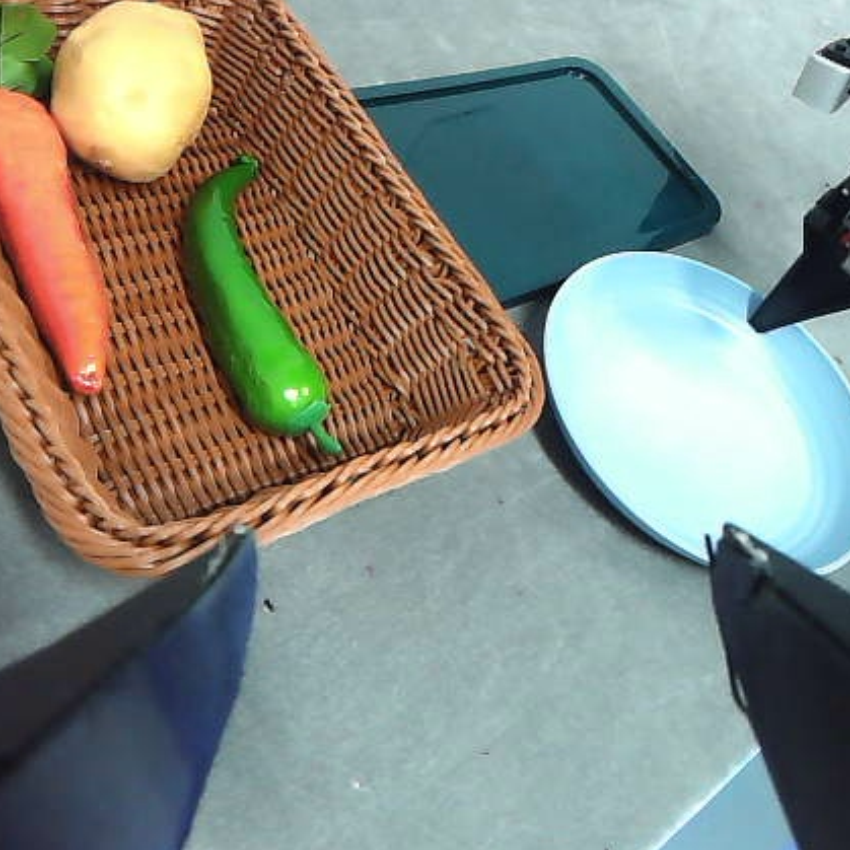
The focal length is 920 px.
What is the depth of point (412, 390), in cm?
40.8
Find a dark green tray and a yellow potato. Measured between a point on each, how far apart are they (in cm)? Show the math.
Dark green tray: at (542, 167), depth ≈ 56.7 cm
Yellow potato: at (132, 76), depth ≈ 38.3 cm
Difference across the image ≈ 18.0 cm
Depth difference = 56.7 - 38.3 = 18.4 cm
Straight-line distance = √(difference across the image² + depth difference²) = √(18.0² + 18.4²) = 25.7 cm
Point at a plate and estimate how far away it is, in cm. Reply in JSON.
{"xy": [709, 422], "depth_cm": 49.6}
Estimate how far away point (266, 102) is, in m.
0.457
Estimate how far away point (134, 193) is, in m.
0.417
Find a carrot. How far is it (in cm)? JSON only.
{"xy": [7, 138], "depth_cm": 36.3}
